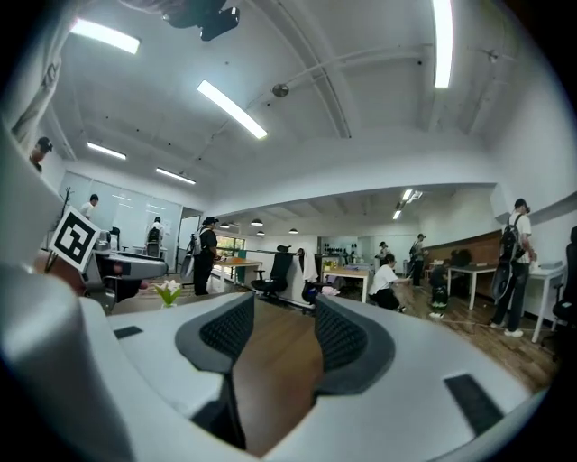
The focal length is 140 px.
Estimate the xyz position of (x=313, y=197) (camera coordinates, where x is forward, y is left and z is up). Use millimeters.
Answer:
(2637, -537, 600)

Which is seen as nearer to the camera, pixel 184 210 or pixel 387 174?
pixel 387 174

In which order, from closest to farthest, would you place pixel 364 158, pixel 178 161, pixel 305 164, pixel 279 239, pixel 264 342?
pixel 264 342 < pixel 364 158 < pixel 305 164 < pixel 178 161 < pixel 279 239

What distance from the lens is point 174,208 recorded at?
13.251 feet

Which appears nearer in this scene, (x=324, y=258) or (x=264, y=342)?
(x=264, y=342)

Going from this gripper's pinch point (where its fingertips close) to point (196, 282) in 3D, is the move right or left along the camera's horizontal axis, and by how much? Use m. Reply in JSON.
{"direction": "left", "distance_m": 1.585}

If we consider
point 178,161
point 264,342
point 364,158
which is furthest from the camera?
point 178,161

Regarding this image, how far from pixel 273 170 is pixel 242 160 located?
4.029 ft

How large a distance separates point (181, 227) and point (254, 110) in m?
3.566

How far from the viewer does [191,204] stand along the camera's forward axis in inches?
179.19

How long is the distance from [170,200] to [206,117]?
10.541ft

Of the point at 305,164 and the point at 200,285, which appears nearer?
the point at 200,285

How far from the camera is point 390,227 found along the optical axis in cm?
438.9

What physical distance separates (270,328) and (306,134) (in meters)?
3.343

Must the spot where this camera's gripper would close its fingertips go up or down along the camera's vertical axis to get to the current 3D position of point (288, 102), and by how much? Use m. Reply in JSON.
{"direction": "up", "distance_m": 2.286}

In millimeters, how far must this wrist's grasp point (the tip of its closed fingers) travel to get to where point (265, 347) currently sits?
392

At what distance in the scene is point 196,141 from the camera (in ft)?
9.482

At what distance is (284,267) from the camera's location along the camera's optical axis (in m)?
2.428

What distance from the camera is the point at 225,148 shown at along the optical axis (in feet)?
10.707

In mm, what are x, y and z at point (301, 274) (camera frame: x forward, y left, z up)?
(2402, -280, -871)

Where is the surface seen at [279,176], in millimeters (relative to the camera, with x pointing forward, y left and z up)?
(3231, 156, 1256)

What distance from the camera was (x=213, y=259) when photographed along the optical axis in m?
2.292

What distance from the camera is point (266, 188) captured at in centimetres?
343.2

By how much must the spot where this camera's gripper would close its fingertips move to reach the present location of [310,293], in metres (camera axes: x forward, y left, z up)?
(1.785, -0.370, -0.939)

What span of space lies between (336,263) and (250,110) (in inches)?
142.09

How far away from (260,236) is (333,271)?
15.821 ft

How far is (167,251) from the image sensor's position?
3.723 meters
